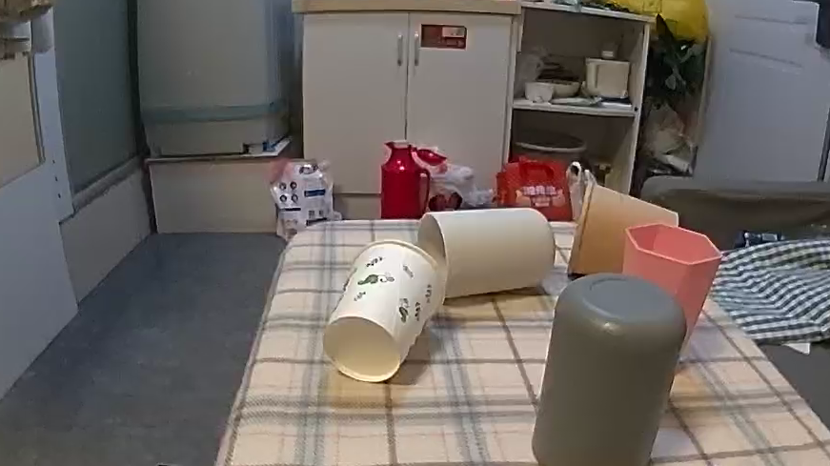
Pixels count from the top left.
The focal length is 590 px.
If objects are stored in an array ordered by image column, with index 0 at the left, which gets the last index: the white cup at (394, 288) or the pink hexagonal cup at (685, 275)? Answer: the pink hexagonal cup
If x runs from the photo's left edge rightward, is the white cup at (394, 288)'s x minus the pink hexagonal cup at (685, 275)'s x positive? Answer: no
